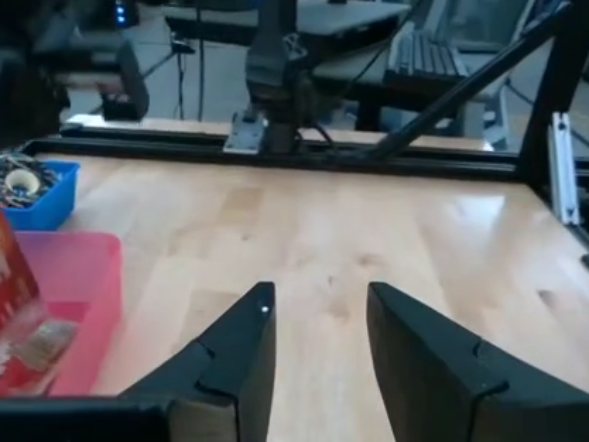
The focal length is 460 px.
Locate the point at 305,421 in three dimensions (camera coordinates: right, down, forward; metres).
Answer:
(0.007, 0.136, 0.310)

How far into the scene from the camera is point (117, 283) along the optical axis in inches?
14.40

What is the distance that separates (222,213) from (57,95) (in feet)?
0.924

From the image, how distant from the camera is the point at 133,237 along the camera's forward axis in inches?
19.19

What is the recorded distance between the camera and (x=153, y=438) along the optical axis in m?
0.036

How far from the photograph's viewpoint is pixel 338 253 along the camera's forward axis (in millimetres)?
487

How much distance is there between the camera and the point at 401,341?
8.5 centimetres

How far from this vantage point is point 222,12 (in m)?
1.036

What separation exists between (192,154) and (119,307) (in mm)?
325

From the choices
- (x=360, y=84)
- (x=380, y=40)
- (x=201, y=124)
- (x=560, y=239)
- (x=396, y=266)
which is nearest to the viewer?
(x=396, y=266)

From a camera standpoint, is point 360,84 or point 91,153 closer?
point 91,153

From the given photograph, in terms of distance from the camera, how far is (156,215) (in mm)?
531

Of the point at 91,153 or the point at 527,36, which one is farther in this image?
the point at 91,153

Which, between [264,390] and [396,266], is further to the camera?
[396,266]

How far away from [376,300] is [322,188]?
0.519 m

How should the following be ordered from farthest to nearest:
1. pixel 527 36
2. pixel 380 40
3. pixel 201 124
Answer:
pixel 380 40 > pixel 201 124 > pixel 527 36

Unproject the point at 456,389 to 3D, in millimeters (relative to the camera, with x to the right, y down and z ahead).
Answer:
(23, 24, 65)

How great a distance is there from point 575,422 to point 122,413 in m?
0.041

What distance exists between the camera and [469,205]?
598mm

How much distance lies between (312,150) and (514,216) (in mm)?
290

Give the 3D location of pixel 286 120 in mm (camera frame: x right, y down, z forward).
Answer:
(-13, -143, 651)

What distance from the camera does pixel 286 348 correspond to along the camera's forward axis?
14.43 inches
